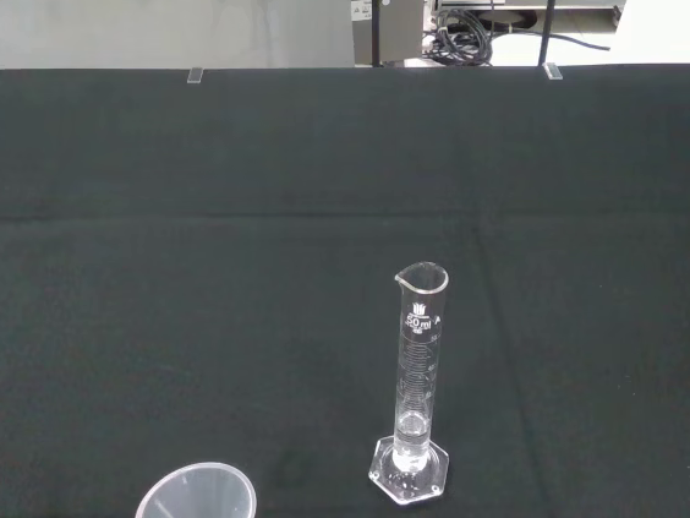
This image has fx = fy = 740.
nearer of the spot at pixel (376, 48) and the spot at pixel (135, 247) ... The spot at pixel (135, 247)
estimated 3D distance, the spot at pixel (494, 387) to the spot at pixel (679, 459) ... 15 centimeters
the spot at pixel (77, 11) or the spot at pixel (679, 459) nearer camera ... The spot at pixel (679, 459)
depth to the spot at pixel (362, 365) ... 64 centimeters
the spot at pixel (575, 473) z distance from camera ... 57 centimeters
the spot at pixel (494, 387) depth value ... 63 centimeters
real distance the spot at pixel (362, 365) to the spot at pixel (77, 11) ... 164 centimeters
